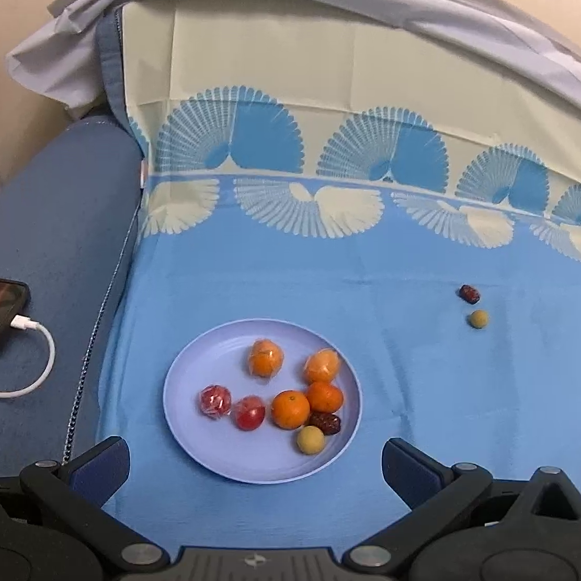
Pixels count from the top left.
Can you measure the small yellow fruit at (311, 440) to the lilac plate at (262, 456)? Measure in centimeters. 5.0 centimeters.
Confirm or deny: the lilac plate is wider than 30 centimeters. No.
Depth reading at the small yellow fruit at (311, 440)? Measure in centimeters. 35.8 centimeters.
